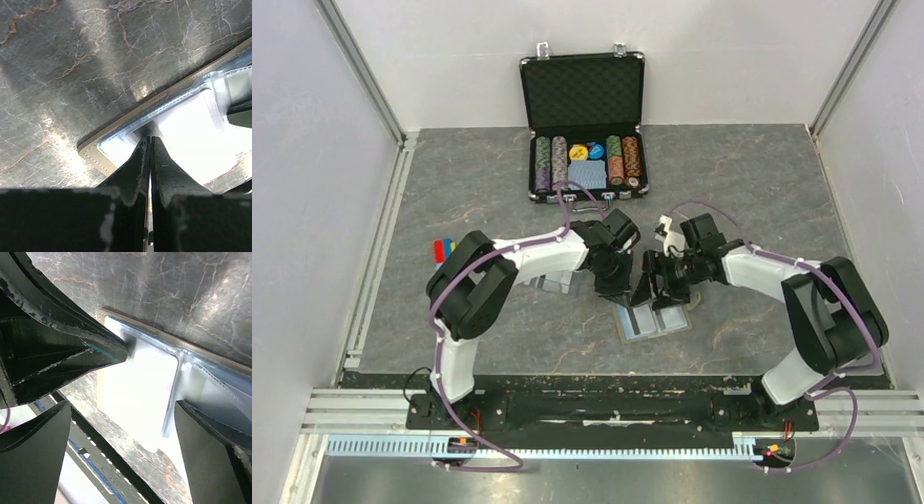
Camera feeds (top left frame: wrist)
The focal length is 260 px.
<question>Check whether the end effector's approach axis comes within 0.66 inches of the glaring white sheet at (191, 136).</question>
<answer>nope</answer>
